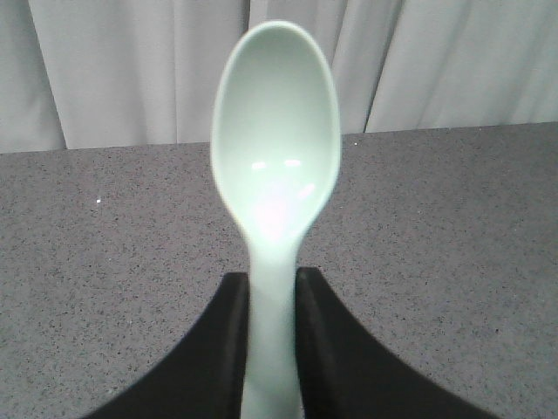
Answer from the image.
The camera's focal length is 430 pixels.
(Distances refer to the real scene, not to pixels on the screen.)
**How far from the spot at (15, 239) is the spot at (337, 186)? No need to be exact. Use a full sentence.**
The spot at (337, 186) and the spot at (15, 239) sit about 18 in from each other.

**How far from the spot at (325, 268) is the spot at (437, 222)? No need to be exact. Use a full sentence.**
The spot at (437, 222) and the spot at (325, 268) sit about 8 in from each other.

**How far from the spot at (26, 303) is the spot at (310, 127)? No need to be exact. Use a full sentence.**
The spot at (310, 127) and the spot at (26, 303) sit about 18 in from each other.

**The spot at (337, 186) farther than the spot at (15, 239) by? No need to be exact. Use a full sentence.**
The front-to-back separation from the spot at (15, 239) back to the spot at (337, 186) is 5 in.

